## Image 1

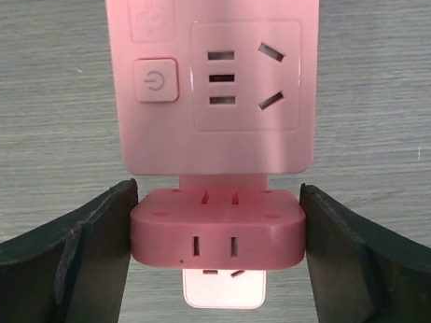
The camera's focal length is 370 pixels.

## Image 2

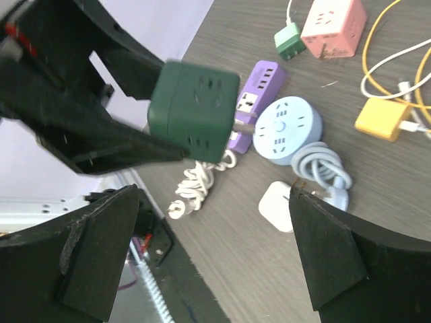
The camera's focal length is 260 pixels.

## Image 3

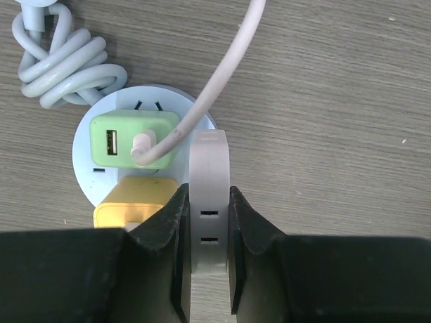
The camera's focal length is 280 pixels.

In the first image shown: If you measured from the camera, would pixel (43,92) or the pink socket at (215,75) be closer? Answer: The pink socket at (215,75) is closer to the camera.
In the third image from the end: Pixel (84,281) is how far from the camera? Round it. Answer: Looks like 10 cm.
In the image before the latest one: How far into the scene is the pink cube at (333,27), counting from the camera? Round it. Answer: Roughly 34 cm from the viewpoint.
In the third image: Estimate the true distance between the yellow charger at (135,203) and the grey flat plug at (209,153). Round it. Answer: Roughly 6 cm in a straight line.
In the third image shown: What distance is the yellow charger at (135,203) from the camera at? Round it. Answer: Somewhere near 15 cm.
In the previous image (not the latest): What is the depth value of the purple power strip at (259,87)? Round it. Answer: Maybe 43 cm.
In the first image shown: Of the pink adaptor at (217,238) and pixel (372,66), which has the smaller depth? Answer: That would be the pink adaptor at (217,238).
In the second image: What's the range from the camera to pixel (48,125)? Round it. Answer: The camera is 17 cm from pixel (48,125).
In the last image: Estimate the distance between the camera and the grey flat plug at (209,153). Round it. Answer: 11 cm.
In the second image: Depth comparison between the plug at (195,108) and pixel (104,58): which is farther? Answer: Farther: pixel (104,58)
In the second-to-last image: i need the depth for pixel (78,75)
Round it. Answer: Somewhere near 19 cm.
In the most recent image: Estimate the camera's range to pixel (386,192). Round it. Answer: About 23 cm.
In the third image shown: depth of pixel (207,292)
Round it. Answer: Somewhere near 25 cm.
